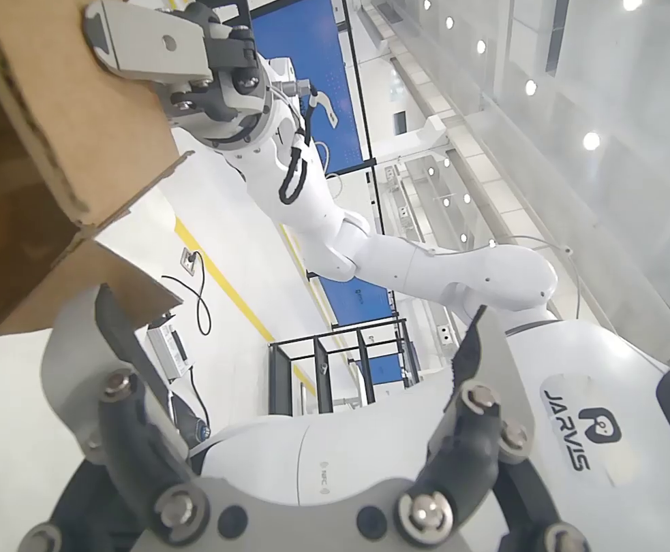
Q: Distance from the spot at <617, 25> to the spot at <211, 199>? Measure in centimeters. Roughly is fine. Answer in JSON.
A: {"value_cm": 425}
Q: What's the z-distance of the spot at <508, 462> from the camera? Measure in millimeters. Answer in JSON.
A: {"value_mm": 71}
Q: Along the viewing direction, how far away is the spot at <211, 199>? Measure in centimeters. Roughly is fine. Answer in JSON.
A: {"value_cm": 220}
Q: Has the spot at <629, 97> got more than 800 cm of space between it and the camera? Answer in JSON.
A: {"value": false}
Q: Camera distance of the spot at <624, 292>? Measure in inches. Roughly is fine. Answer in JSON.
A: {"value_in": 157}
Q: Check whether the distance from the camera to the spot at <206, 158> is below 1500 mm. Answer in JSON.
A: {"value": false}
